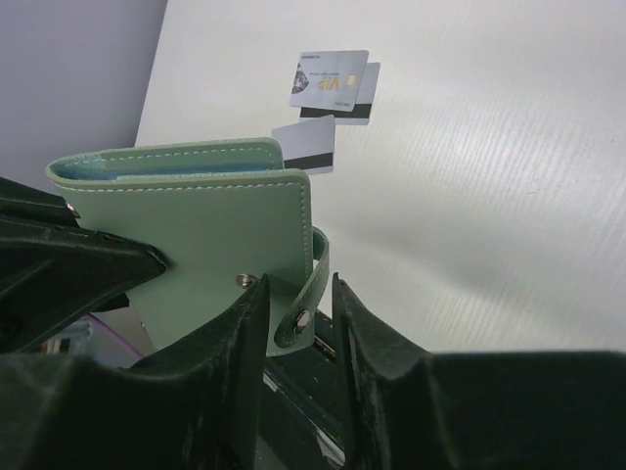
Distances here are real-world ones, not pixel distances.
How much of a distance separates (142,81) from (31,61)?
0.518 feet

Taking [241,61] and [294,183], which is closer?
[294,183]

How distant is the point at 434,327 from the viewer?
0.926ft

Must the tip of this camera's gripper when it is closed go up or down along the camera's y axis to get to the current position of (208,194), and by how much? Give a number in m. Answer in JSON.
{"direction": "up", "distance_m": 0.033}

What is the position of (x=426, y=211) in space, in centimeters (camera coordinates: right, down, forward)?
(8.4, -1.9, 29.0)

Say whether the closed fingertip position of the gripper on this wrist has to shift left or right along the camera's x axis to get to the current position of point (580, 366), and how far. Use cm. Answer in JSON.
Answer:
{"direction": "right", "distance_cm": 2.9}

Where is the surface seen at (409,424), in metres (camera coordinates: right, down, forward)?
(0.009, 0.017, 0.035)

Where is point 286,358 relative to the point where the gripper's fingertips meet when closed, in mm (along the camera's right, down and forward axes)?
(-23, 102, 235)

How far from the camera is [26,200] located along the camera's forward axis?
0.135 metres

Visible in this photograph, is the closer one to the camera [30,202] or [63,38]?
[30,202]

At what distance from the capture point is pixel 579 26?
0.230 metres

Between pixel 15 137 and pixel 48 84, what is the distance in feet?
0.313

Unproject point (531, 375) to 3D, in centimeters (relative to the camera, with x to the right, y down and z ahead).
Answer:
(1.9, 1.2, 3.3)

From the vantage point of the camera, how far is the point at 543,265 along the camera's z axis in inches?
9.35

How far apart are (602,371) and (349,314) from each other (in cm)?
7.4

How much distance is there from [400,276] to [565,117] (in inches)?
6.00

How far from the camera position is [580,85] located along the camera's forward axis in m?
0.229

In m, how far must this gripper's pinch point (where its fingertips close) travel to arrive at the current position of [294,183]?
0.047

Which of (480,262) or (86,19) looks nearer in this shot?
(480,262)

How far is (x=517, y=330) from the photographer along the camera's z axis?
24.5 cm

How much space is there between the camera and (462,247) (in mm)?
272

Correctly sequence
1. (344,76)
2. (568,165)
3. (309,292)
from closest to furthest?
(309,292) → (568,165) → (344,76)

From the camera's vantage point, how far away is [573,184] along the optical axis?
229 millimetres

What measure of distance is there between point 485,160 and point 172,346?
0.245 metres

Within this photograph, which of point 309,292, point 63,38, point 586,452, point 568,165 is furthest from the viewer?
point 63,38

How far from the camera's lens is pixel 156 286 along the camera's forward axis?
156 mm

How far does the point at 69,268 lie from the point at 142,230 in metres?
0.030
